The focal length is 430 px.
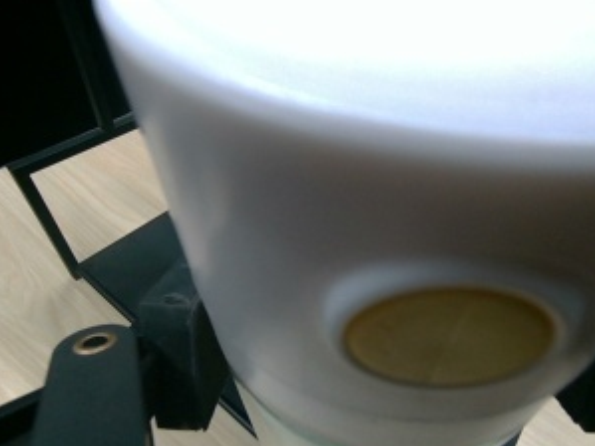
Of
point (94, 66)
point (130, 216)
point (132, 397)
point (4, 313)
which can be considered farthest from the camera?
point (130, 216)

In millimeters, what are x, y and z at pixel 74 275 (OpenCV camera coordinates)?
(-215, 51, 440)

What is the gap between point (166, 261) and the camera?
449 mm

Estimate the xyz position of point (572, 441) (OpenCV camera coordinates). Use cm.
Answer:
(21.6, 17.1, 31.7)

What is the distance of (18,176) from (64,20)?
124 millimetres

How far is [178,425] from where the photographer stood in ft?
0.260

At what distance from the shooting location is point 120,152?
23.65 inches

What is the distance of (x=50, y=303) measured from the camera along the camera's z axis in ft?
1.384

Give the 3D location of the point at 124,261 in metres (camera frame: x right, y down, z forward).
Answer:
(-0.171, 0.039, 0.448)

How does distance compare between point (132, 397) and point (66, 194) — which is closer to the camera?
point (132, 397)

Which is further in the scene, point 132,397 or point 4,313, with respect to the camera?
point 4,313

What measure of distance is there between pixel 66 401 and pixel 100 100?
0.370m

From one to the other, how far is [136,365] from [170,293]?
0.017 meters

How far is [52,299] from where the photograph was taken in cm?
42.6

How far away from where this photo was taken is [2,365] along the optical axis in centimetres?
37.8

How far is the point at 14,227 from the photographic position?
495 millimetres

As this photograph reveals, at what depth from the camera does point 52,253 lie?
46.7cm

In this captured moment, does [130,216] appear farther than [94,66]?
Yes

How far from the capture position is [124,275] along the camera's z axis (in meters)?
0.435

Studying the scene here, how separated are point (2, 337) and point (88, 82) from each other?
0.232m

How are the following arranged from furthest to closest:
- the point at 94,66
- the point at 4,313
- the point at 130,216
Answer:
the point at 130,216
the point at 4,313
the point at 94,66
